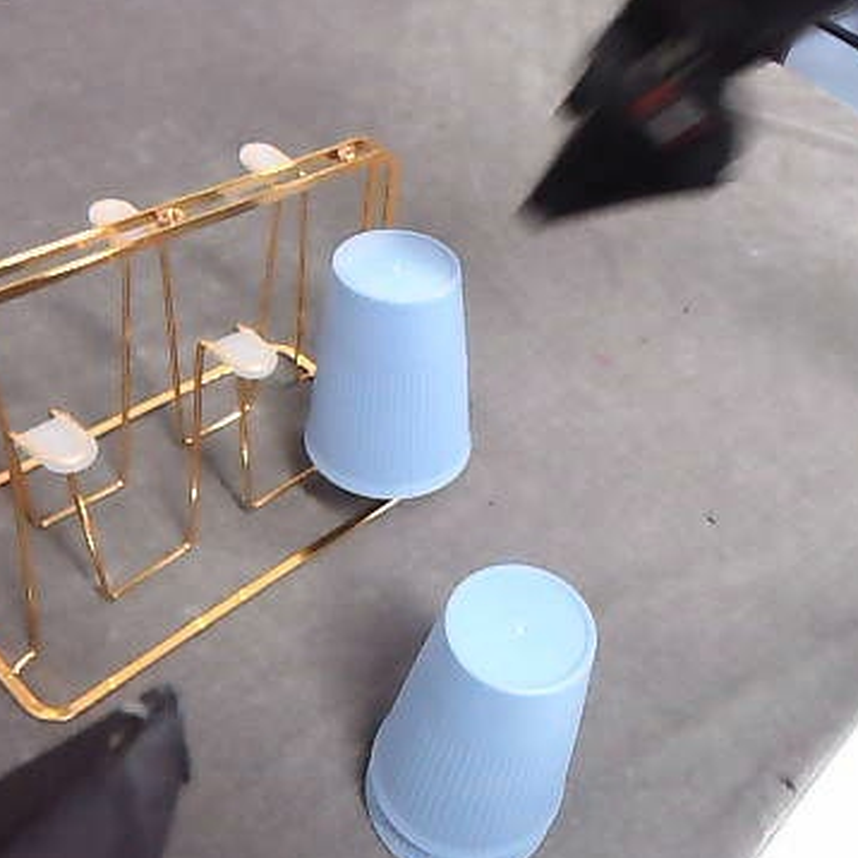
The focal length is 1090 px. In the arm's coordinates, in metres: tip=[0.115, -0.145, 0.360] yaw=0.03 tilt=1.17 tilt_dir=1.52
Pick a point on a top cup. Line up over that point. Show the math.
Top cup: pixel (389, 425)
Where the gripper would land: below the picture
Gap right in the picture ≈ -0.038 m
Gap up in the picture ≈ 0.310 m
Picture right, in the arm's axes = (cos(yaw), sin(yaw)) = (cos(0.03), sin(0.03)) = (1.000, 0.030)
Picture up, in the arm's axes = (-sin(yaw), cos(yaw)) = (-0.030, 1.000)
Move = gap right · picture right + gap up · picture up = -0.038 · (1.000, 0.030) + 0.310 · (-0.030, 1.000) = (-0.047, 0.309) m
Goal = tip + move = (0.115, -0.145) + (-0.047, 0.309) = (0.068, 0.164) m
Distance to move = √((-0.047)² + 0.309²) = 0.313 m
Already lined up (within 0.02 m)? 0.313 ≥ 0.02, so no
